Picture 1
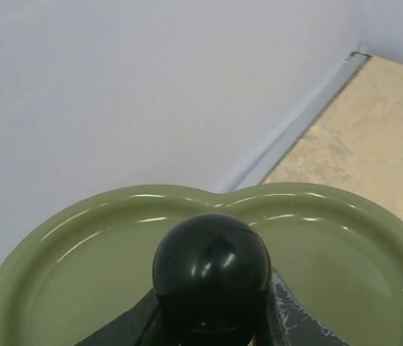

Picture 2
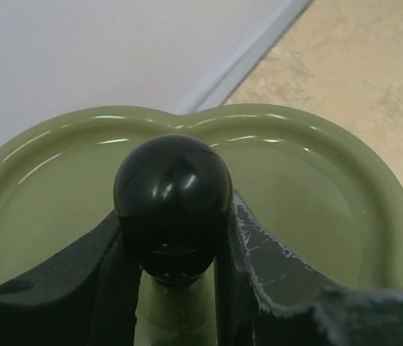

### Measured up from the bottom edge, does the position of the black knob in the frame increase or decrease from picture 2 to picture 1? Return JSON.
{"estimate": "decrease"}

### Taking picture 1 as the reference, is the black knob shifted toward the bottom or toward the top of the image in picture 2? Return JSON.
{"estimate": "toward the top"}

